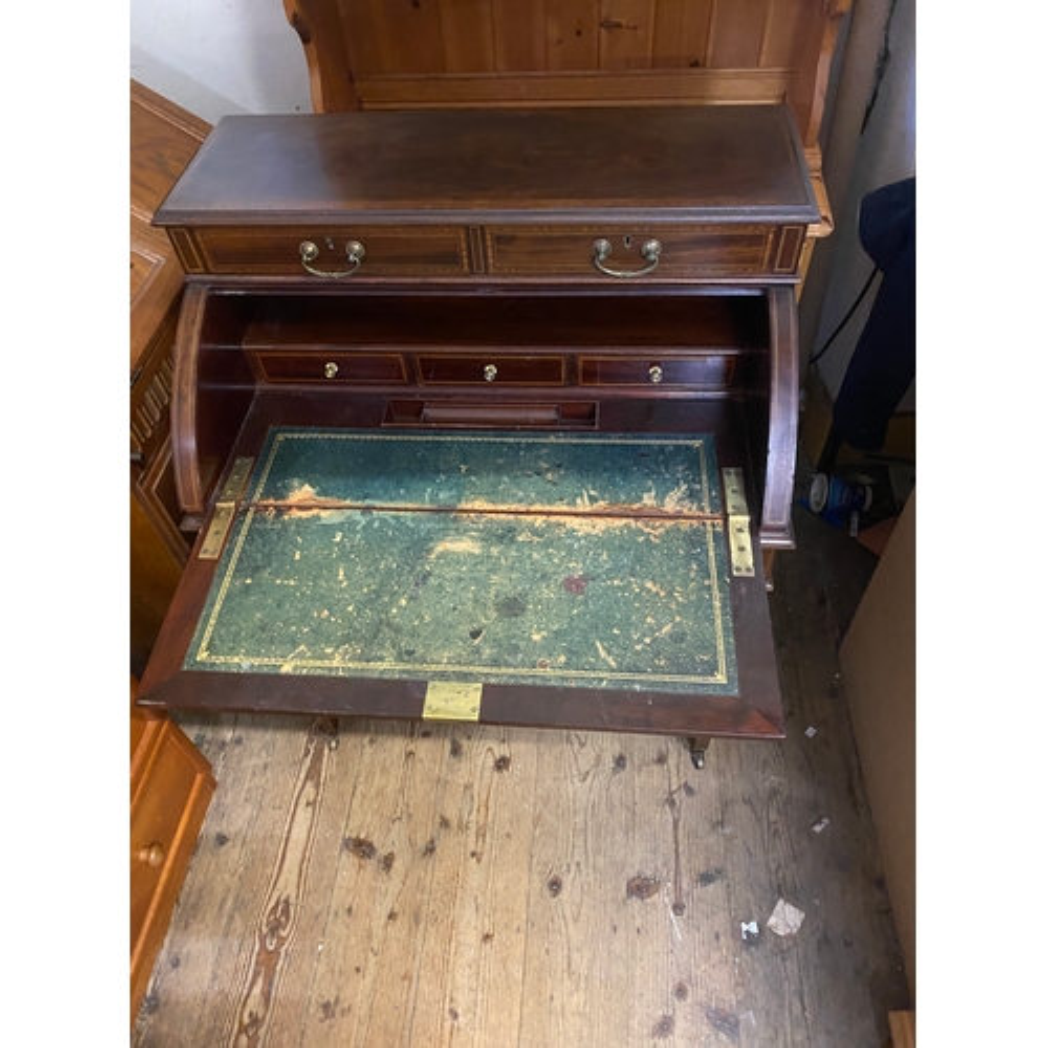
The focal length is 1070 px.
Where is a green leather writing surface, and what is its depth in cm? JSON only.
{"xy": [478, 560], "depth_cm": 123.9}
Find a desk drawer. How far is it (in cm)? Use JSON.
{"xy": [629, 250], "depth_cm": 115.1}
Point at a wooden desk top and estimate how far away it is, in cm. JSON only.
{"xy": [501, 168], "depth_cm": 117.4}
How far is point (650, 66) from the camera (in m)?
1.368
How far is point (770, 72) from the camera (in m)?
1.348
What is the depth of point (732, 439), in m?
1.330
